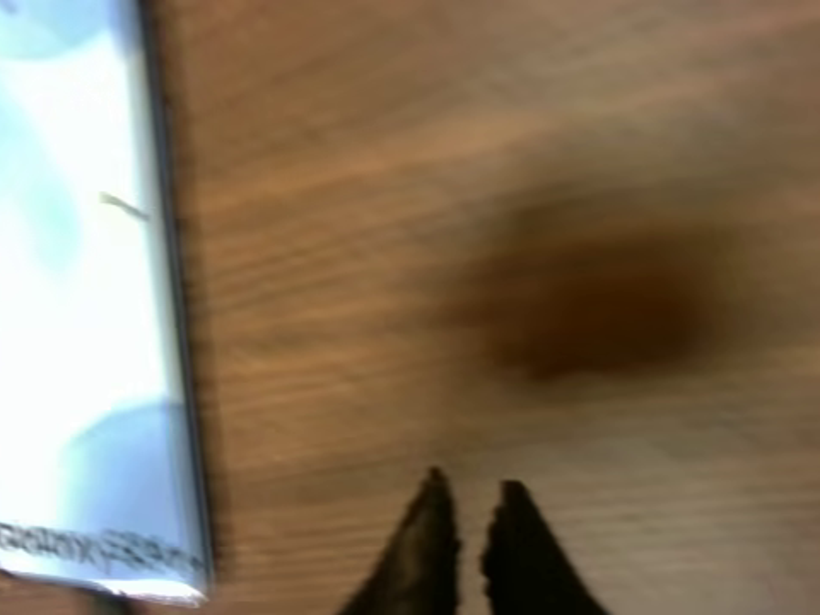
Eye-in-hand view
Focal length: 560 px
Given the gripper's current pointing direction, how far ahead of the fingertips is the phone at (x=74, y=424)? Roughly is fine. 2 in
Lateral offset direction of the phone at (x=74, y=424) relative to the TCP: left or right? left
